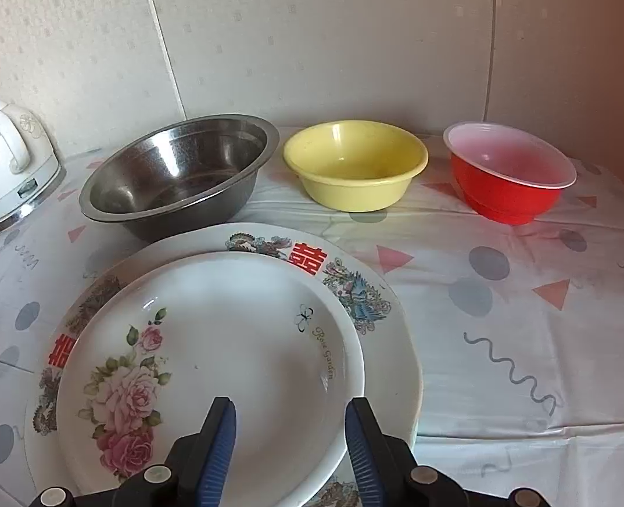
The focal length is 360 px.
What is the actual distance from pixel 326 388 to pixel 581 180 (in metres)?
0.37

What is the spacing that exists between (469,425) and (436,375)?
34mm

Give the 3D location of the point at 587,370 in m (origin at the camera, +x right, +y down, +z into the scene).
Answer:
(0.172, 0.063, 0.164)

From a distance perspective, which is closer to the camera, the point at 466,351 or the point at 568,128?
the point at 466,351

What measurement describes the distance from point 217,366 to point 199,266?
0.06 meters

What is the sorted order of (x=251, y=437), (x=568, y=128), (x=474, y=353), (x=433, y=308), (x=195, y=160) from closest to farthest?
(x=251, y=437) < (x=474, y=353) < (x=433, y=308) < (x=195, y=160) < (x=568, y=128)

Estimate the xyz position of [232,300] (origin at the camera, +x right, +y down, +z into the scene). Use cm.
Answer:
(-4.6, 2.7, 20.0)

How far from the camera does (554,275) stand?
21.9 centimetres

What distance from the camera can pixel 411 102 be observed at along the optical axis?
41.3 cm

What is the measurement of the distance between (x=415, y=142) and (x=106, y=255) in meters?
0.28

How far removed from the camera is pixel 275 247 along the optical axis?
207 mm

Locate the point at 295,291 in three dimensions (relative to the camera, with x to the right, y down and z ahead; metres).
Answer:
(-0.009, 0.020, 0.187)

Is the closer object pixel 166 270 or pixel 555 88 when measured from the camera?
pixel 166 270

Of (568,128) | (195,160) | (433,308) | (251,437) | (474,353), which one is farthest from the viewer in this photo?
(568,128)

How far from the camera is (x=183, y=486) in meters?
0.07

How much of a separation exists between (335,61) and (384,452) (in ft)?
1.36

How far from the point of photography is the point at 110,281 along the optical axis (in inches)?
7.78

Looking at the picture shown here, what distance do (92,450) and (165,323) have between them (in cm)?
8.7

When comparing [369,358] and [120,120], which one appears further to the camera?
[120,120]

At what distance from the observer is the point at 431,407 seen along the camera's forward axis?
0.16m

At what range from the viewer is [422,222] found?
0.27 metres

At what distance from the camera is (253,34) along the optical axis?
0.37 m

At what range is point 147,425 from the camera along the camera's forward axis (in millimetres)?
149
